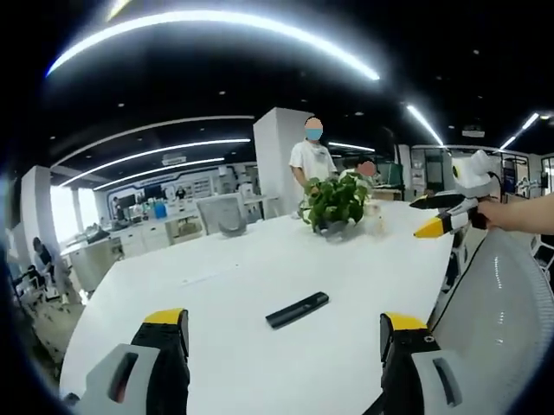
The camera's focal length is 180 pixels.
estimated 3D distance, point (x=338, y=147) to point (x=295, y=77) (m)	2.4
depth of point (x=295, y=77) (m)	2.1
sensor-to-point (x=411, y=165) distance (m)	4.6
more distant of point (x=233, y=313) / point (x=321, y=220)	point (x=321, y=220)
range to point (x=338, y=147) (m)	4.2
